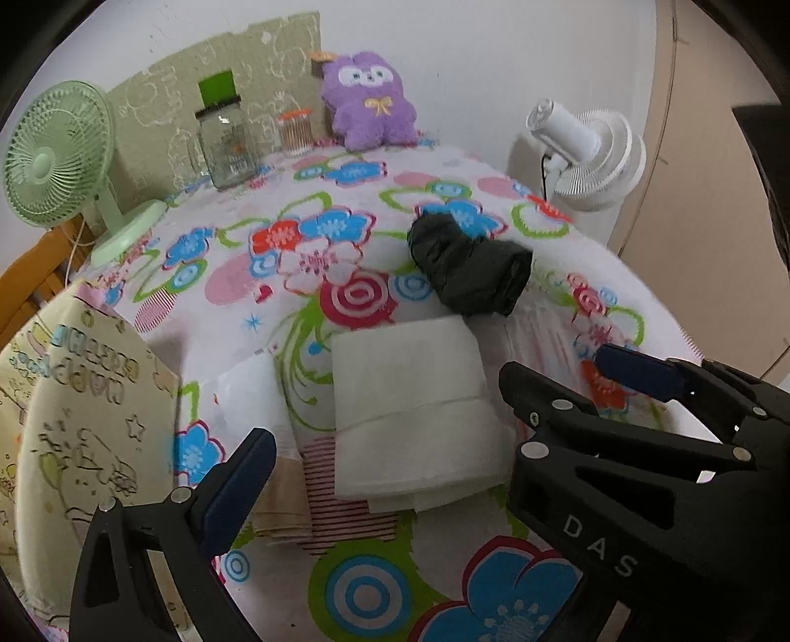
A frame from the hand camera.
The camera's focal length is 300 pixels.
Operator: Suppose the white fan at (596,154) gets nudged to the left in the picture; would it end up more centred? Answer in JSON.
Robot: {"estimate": "yes"}
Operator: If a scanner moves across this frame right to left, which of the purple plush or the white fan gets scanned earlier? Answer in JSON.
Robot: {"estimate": "the white fan"}
